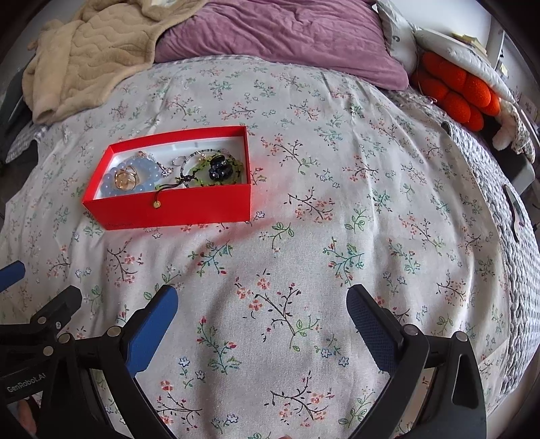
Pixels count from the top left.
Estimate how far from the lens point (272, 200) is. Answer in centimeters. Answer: About 22.9cm.
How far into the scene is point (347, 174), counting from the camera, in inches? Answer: Approximately 10.0in.
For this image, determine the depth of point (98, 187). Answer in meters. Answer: Roughly 0.176m from the viewpoint.
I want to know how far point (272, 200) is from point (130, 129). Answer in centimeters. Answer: Around 29.3cm.
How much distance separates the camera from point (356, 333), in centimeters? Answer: Looks like 15.8cm.
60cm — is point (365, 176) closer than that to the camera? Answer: yes
